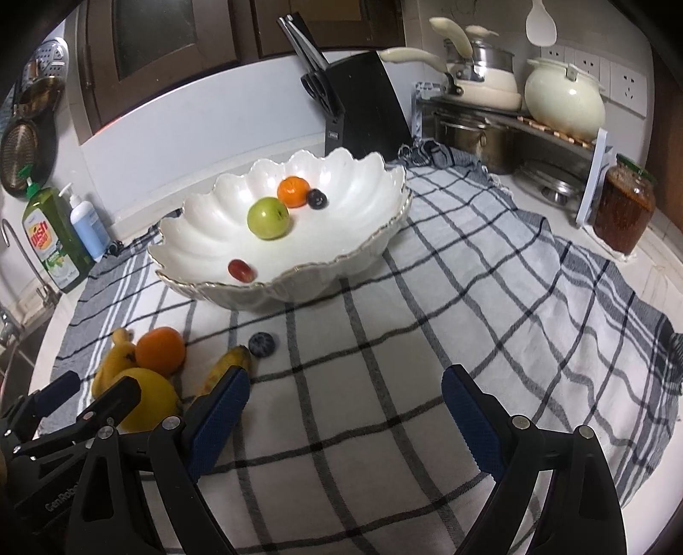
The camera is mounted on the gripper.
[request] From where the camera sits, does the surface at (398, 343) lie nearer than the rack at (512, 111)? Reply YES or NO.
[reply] YES
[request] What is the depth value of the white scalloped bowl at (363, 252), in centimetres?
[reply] 18.3 centimetres
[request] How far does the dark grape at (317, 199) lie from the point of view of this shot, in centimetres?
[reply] 32.7 centimetres
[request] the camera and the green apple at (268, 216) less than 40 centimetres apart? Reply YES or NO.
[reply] YES
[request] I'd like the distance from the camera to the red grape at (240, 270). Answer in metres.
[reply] 0.242 metres
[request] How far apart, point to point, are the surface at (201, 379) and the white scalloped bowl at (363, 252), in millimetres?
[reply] 164 millimetres
